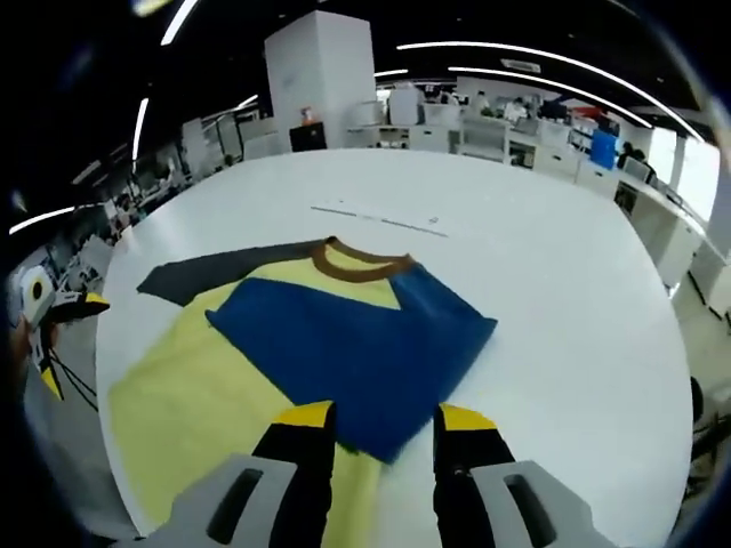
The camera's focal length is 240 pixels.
Input: Report the depth value at the sleeve @ (354, 343). [inches] Round it.
Output: The camera is separated from the sleeve @ (354, 343) by 8 inches.
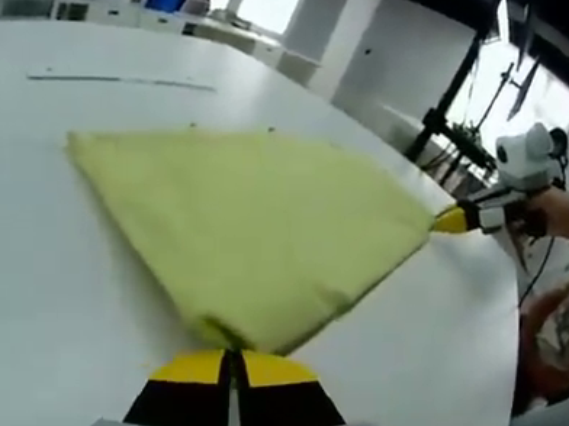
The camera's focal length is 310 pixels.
Input: Report the depth value at point (463, 351). [inches] Round it.
Output: The camera is separated from point (463, 351) by 8 inches.
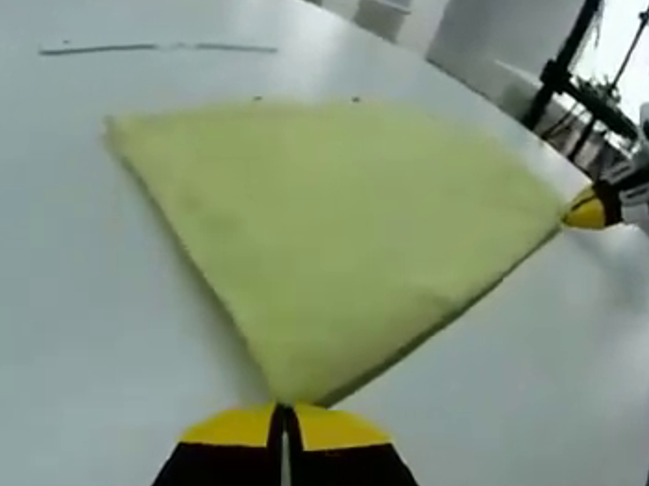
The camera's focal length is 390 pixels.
Input: Report the depth value at the yellow garment @ (341, 220). [inches] Round it.
Output: The camera is separated from the yellow garment @ (341, 220) by 9 inches.
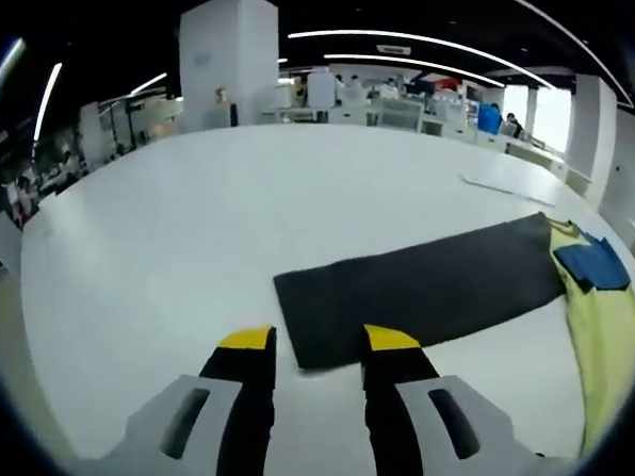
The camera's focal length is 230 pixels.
Input: Report the depth value at the white pillar @ (229, 56). [inches] Round it.
Output: The camera is separated from the white pillar @ (229, 56) by 72 inches.
